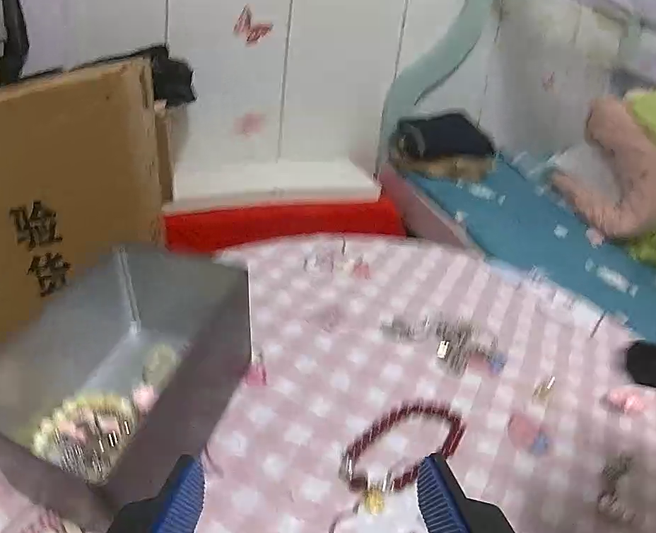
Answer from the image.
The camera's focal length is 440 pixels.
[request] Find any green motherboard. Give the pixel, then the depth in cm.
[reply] This photo doesn't show any green motherboard.
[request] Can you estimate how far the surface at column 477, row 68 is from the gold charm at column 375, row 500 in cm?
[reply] The distance of the gold charm at column 375, row 500 from the surface at column 477, row 68 is about 170.8 centimeters.
